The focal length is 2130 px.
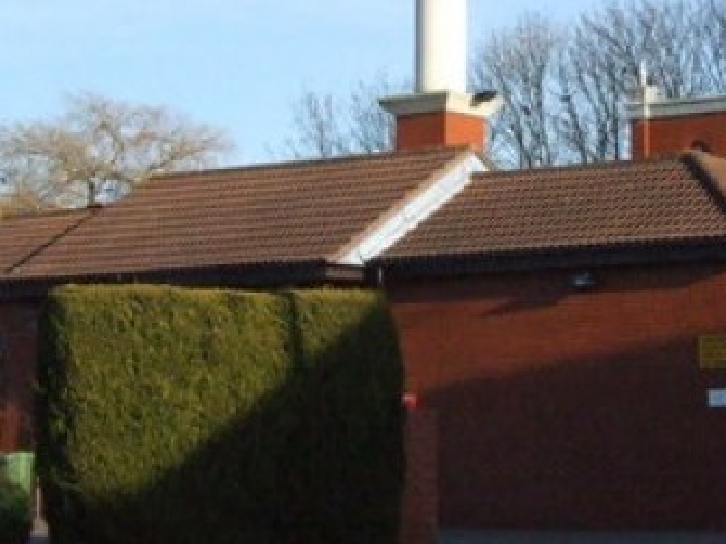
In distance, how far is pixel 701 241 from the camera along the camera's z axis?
27.0 metres

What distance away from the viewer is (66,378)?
62.2 feet

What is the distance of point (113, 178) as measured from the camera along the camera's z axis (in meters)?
76.7

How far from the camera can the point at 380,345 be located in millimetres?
20757

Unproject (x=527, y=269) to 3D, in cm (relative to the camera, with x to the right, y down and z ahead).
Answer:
(226, -3, 2915)

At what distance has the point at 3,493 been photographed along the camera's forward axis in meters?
19.2

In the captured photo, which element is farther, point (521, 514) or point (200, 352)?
point (521, 514)

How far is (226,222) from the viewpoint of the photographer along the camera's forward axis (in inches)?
1348

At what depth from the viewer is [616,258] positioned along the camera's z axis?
28.0 metres

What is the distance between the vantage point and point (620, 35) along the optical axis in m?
76.0

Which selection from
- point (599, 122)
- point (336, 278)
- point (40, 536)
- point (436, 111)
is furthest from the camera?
point (599, 122)

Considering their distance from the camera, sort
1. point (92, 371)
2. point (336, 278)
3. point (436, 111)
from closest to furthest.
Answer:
point (92, 371), point (336, 278), point (436, 111)

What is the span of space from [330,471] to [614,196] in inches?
426

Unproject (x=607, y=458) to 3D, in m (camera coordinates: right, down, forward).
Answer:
(3.22, 2.46, 28.03)

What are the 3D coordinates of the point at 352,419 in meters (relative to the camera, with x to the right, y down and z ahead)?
(-0.10, 1.40, 20.47)

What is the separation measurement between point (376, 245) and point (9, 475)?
485 inches

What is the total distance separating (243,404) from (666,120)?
1259 inches

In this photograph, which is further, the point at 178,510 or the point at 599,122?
the point at 599,122

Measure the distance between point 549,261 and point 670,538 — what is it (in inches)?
181

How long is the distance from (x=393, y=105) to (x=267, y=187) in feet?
25.4

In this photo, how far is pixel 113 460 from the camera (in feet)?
62.3

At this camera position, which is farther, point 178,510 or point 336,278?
point 336,278

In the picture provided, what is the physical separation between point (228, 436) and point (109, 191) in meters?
57.3
